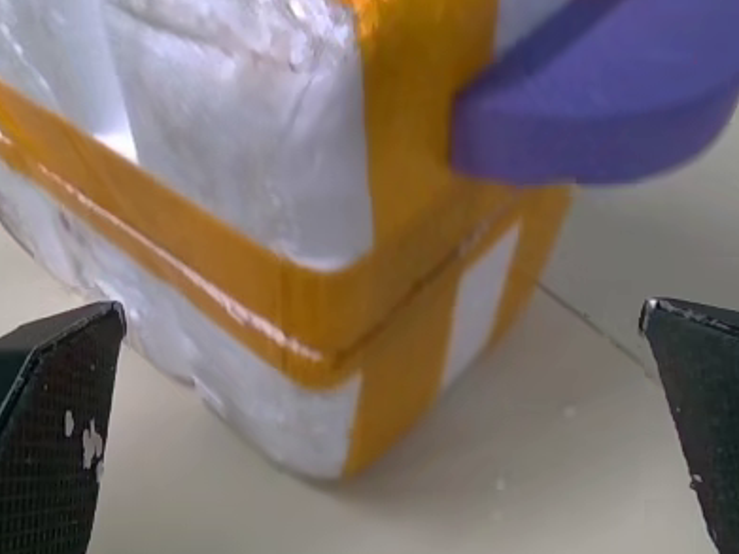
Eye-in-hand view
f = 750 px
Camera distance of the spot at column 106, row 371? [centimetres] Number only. 9.1
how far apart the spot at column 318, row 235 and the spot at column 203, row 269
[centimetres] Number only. 5.7
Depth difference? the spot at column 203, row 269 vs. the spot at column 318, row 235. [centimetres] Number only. 4.4
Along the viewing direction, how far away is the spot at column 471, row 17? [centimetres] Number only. 14.9
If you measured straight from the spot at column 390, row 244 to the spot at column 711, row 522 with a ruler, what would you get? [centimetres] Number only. 10.0
